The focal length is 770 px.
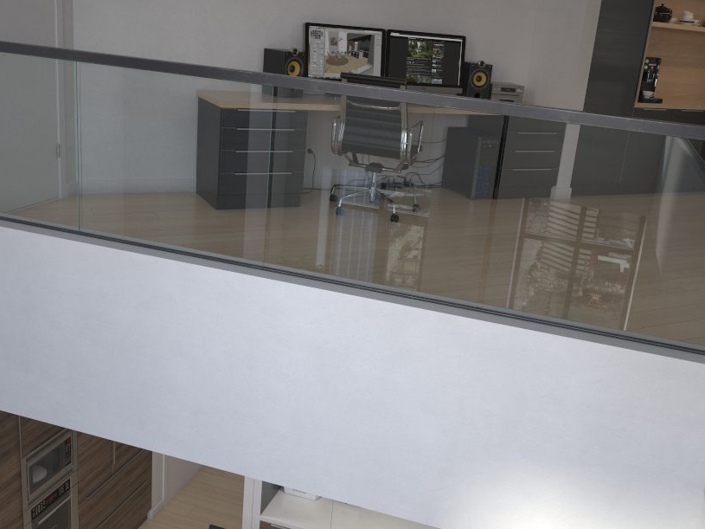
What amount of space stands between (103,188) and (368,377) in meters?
1.59

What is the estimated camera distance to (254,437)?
376cm

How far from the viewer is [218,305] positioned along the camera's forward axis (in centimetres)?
362

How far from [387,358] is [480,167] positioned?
36.7 inches

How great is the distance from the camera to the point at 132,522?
7.02m

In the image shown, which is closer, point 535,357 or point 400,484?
point 535,357

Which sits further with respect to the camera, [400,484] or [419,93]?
[400,484]

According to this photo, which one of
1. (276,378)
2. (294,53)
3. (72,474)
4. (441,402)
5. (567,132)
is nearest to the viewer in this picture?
(567,132)

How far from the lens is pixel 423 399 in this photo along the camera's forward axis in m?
3.42

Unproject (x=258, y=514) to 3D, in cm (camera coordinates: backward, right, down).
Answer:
(-618, -75, 199)

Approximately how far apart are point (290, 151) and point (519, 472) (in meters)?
1.73

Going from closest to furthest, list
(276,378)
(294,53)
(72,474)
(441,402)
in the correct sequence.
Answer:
1. (441,402)
2. (276,378)
3. (294,53)
4. (72,474)

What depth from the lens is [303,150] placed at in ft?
11.1

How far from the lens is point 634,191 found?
2987 millimetres

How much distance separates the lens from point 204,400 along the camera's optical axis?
3793mm

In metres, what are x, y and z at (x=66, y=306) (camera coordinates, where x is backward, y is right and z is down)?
(-3.91, -1.44, 0.21)

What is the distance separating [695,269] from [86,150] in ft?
9.18

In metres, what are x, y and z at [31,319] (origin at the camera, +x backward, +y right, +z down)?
(-4.00, -1.65, 0.28)

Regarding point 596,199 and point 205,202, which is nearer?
point 596,199

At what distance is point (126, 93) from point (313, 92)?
930 millimetres

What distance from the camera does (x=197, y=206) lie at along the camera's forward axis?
3.62m

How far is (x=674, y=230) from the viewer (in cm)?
298

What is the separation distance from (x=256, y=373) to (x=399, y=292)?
2.64 feet
